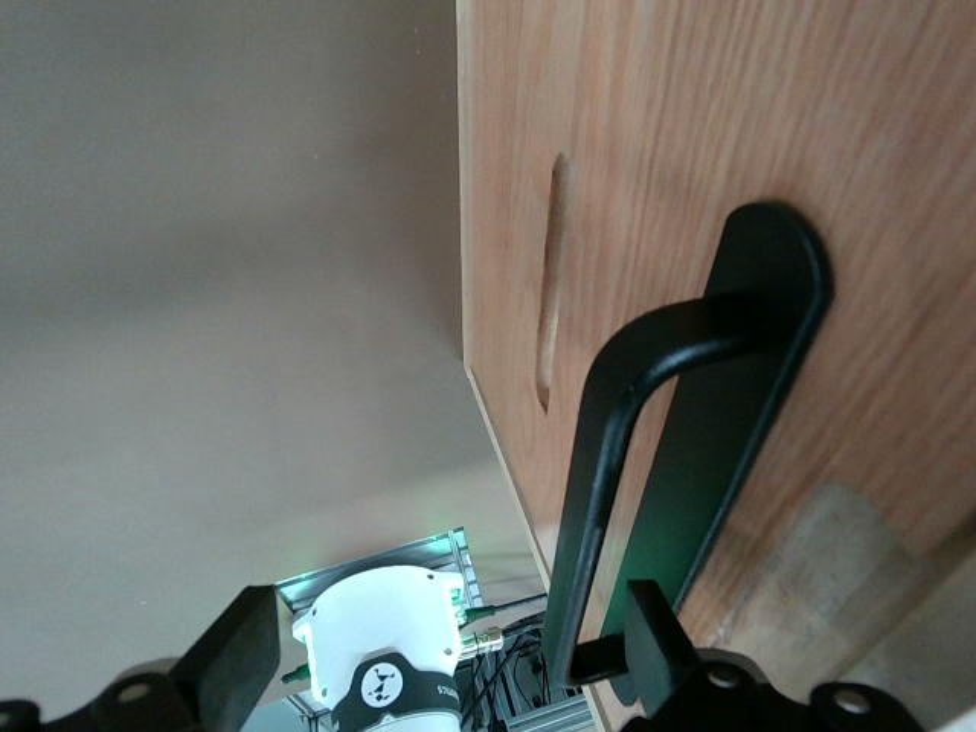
How much should the claw move across and up or down to aim at the black bar handle near x=597, y=443? Reply in plain English.
3.4 cm right and 4.3 cm up.
How far to the left or right of where the gripper is pointing is the top drawer near x=687, y=168? Reply in plain English.
It's 5.8 cm right.
In the wrist-mounted camera's picture, how far above or below the tool's aim does the top drawer near x=687, y=168 appear? Reply in plain English.
I'd say 10.4 cm up.
